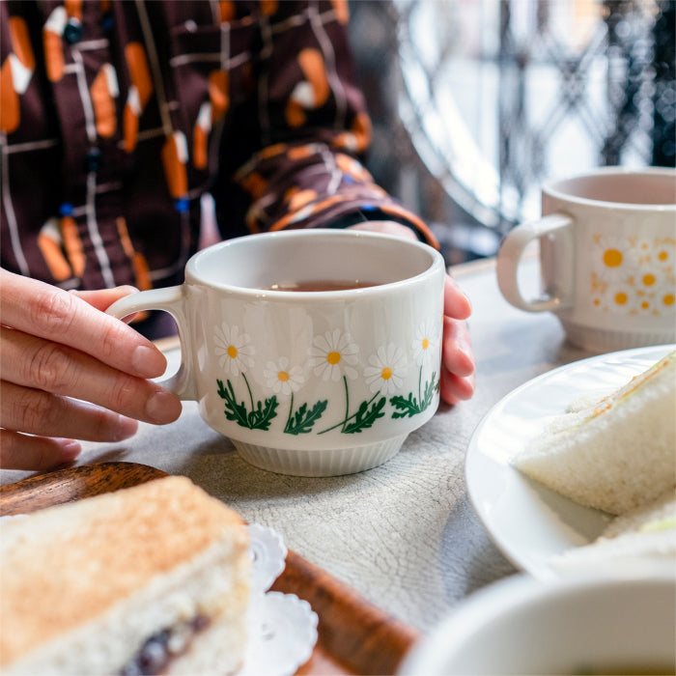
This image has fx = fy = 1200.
distance between the mug rim @ [315, 295] and the white ceramic mug @ [308, 346]	1.7 centimeters.
distance between pixel [298, 385] and the mug handle @ [180, 315]	5.2 centimeters.
distance between pixel [489, 514] and pixel [637, 356]	12.6 centimeters.
camera-to-white ceramic mug @ [308, 346] distance	38.1 centimeters.
the mug rim @ [315, 295] range from camera	37.7 centimeters.
the mug handle @ [180, 315] distance to camera	40.8 centimeters.
